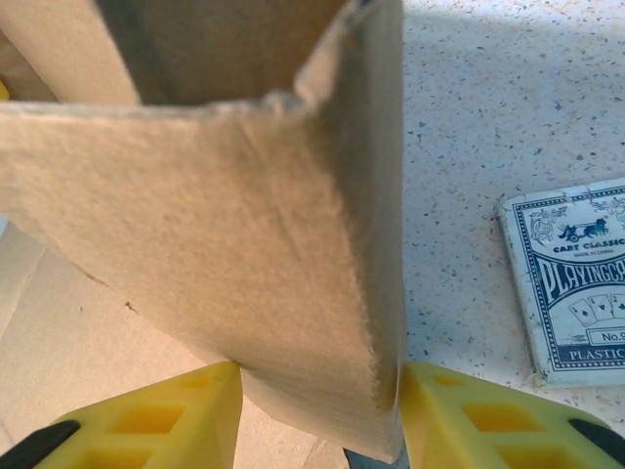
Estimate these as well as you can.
**Could you check if point (211,451) is closer to the camera than 3.6 centimeters?**
No

**Is it the playing-card pack or point (24,101) that's farther from the camera?**
I'd go with point (24,101).

